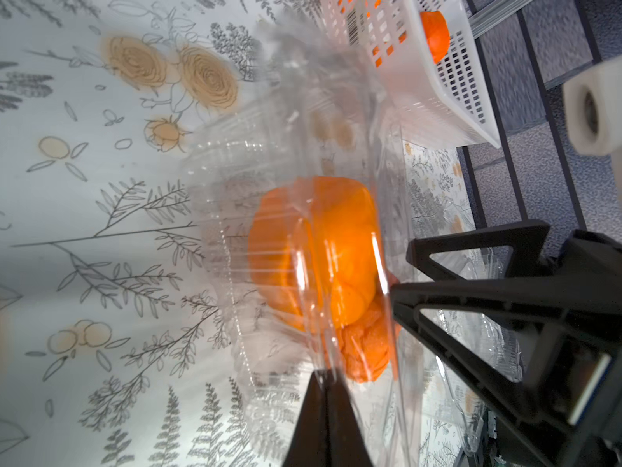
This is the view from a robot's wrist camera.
- I'd like the distance from the camera to the spot at pixel (179, 404). (Unit: cm)
- 13.0 centimetres
- The spot at pixel (62, 340): more than 25 centimetres from the lens or not? Yes or no?
- no
- Quick one: depth of the spot at pixel (558, 35), in cm?
- 54.5 centimetres
- Tell me the depth offset from the spot at pixel (63, 35) to the spot at pixel (569, 199). (Unit: cm)
- 41.2 centimetres
- From this vantage point, how far off is the spot at pixel (140, 309), in cm?
- 12.7 centimetres
